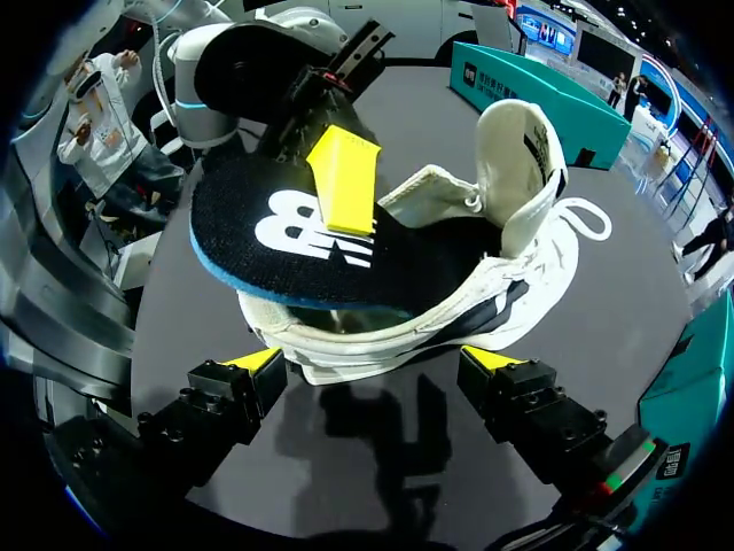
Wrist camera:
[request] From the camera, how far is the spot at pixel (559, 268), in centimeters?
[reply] 15.7
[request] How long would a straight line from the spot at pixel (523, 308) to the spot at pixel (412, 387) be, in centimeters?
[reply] 10.6
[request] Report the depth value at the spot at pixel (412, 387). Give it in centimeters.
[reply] 17.4
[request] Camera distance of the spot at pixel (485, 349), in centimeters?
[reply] 17.7
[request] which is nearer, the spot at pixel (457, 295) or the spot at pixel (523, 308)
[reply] spot at pixel (457, 295)
